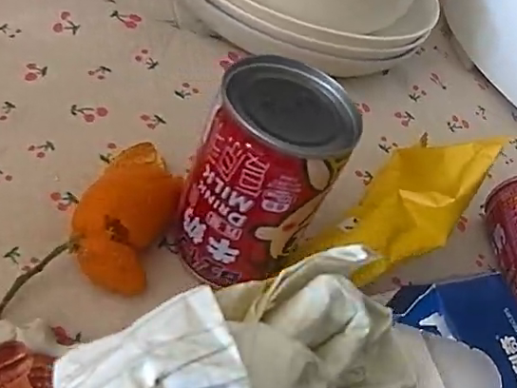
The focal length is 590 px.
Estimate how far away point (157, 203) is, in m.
0.228
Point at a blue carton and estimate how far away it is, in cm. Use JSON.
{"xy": [511, 386], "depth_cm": 22.0}
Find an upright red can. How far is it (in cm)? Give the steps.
Position in the image: (263, 182)
Edges: (196, 151), (323, 198)
Span in the image = sqrt((323 - 196)^2 + (198 - 151)^2) = 135 px
Actual span: about 4.7 cm
Depth = focal length * actual span / span in the image = 590 * 4.7 / 135 = 20.5 cm
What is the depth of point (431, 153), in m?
0.236
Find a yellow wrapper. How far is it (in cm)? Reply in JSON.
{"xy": [415, 205], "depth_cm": 22.0}
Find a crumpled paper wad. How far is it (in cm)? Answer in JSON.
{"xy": [220, 373], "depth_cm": 10.3}
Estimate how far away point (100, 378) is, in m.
0.103
